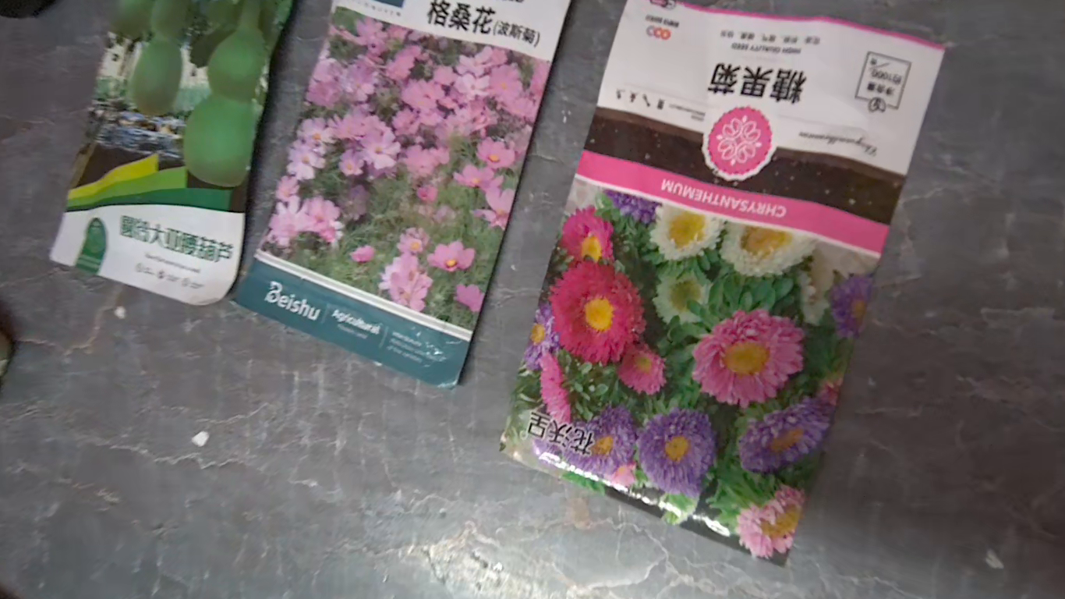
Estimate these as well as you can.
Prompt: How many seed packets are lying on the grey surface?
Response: There are three seed packets.

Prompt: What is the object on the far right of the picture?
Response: A chrysanthemum seed packet

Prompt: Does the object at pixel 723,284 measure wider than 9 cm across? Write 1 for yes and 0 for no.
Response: 1

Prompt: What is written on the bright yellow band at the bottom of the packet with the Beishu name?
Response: The band at the bottom of that packet is dark teal, not bright yellow, and it reads "Beishu Agricultural".

